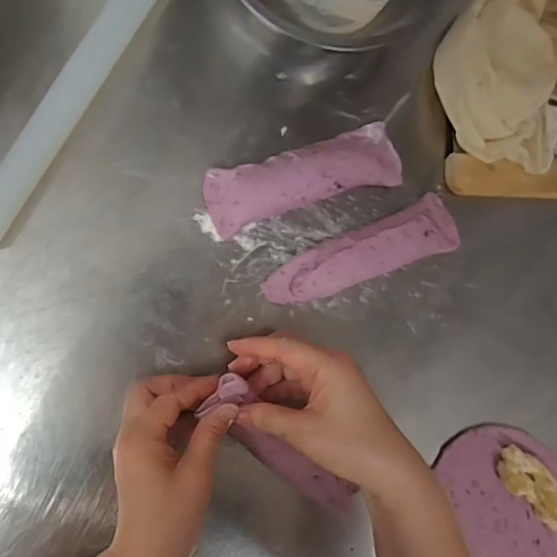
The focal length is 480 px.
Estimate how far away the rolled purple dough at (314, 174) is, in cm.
36.1
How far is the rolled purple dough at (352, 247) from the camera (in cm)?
37.3
